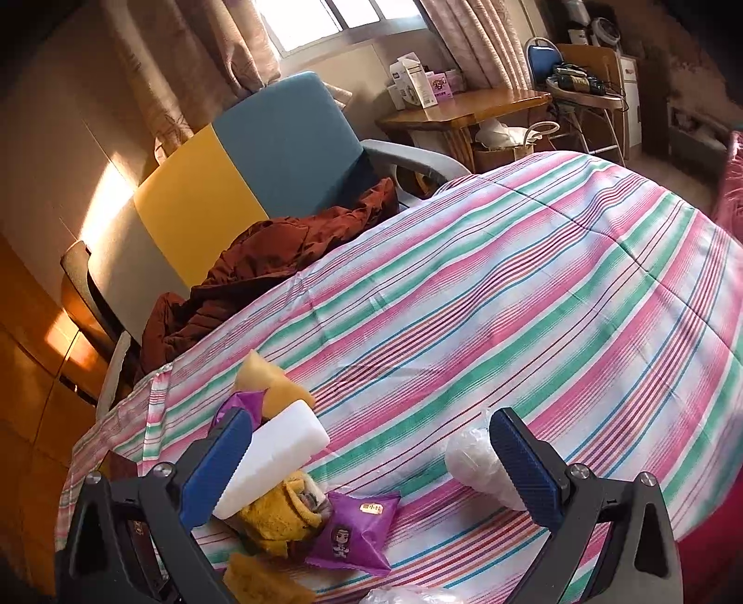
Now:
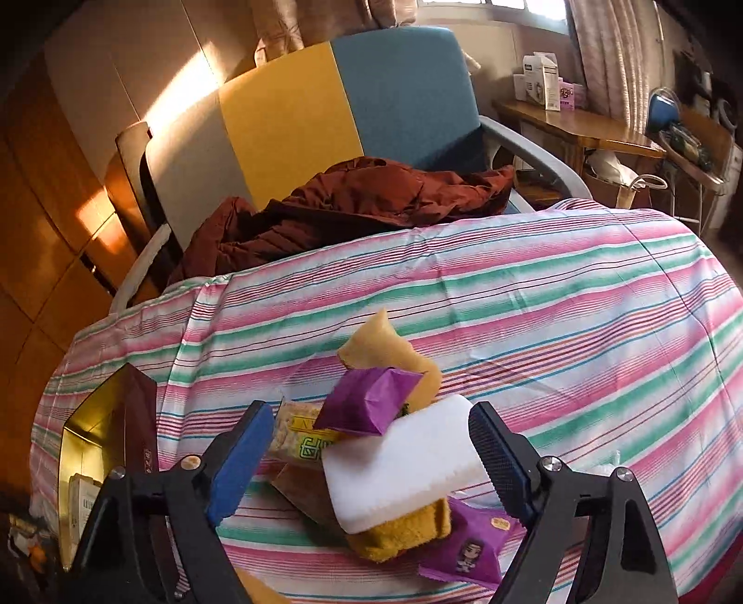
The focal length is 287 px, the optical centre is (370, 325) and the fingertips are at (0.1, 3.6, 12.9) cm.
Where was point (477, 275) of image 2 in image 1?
[342, 294]
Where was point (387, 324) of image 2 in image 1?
[258, 361]
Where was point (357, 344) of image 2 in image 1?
[237, 385]
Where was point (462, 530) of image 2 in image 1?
[333, 518]
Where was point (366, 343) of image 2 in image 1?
[242, 382]
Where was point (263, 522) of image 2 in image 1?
[215, 545]
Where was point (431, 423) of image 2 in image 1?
[269, 427]
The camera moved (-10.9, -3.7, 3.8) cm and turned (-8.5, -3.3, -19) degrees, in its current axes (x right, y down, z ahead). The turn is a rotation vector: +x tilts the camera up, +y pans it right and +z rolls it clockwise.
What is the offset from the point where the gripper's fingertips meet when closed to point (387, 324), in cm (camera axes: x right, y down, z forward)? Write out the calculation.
In image 1: (258, 361)
Lens distortion: too large to triangulate
Depth by eye ≈ 22.6 cm
Right of the camera = (x − centre x) × depth / focal length = (387 − 370) × 22.6 / 287 = 1.3 cm
Down from the camera = (y − centre y) × depth / focal length = (324 − 325) × 22.6 / 287 = -0.1 cm
Offset = (right, down, depth) − fingertips = (1.3, -0.1, 22.6) − (0.1, 3.6, 12.9) = (1.2, -3.7, 9.7) cm
Is that point where the fingertips would close? no
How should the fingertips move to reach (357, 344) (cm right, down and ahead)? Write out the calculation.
In image 1: (237, 385)
Lens distortion: too large to triangulate
Depth by eye ≈ 22.5 cm
Right of the camera = (x − centre x) × depth / focal length = (357 − 370) × 22.5 / 287 = -1.0 cm
Down from the camera = (y − centre y) × depth / focal length = (344 − 325) × 22.5 / 287 = 1.5 cm
Offset = (right, down, depth) − fingertips = (-1.0, 1.5, 22.5) − (0.1, 3.6, 12.9) = (-1.1, -2.1, 9.6) cm
Is that point where the fingertips would close? no
